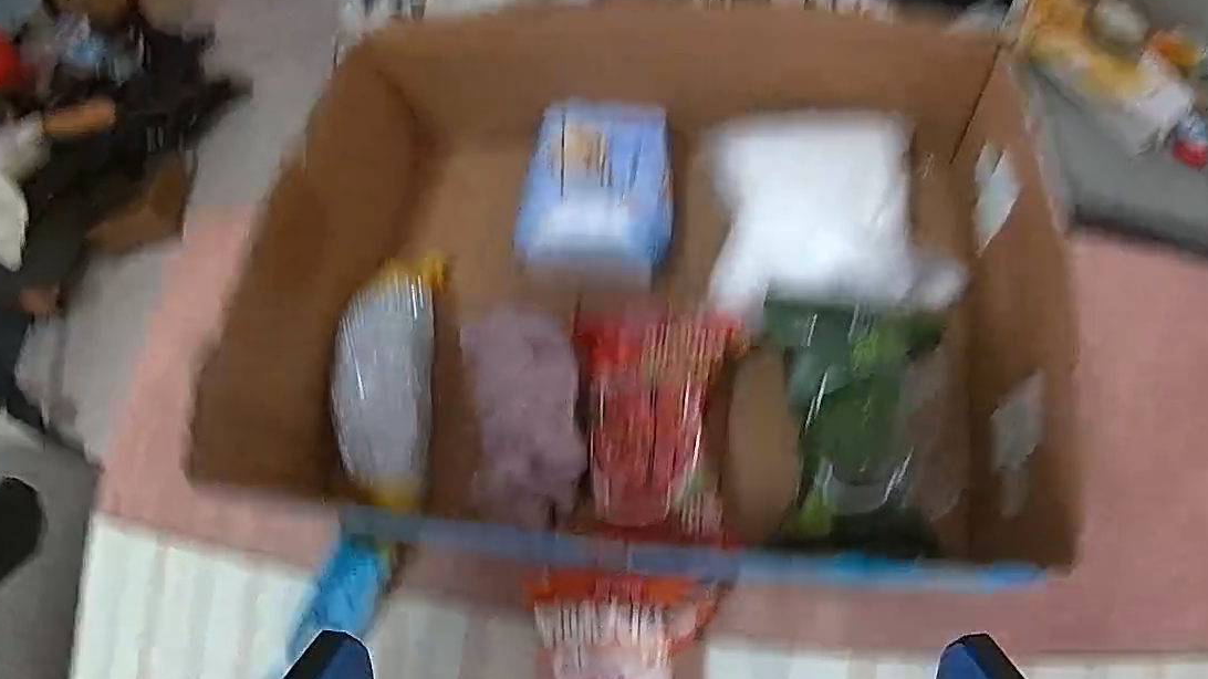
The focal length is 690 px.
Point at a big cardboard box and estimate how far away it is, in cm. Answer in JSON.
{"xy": [293, 313], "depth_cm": 29.5}
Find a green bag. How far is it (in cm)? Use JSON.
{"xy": [851, 400], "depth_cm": 26.5}
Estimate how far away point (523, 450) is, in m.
0.278
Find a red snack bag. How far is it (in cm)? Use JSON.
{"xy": [651, 417], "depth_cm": 28.7}
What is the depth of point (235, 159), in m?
1.403
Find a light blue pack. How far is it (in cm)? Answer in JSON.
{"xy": [594, 197], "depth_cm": 31.9}
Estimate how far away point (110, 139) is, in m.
1.145
